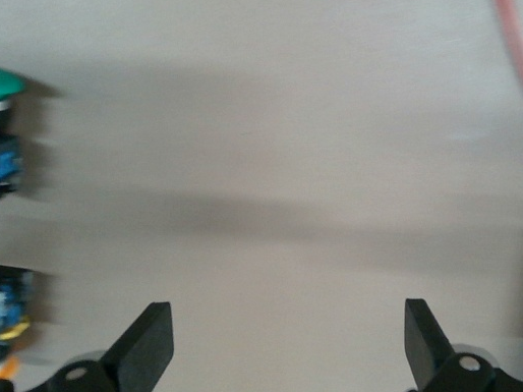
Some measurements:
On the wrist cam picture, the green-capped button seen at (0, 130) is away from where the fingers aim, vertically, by 7 centimeters up.
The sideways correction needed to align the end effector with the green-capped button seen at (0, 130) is 18 centimeters left.
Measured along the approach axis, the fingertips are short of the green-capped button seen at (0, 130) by 7 centimeters.
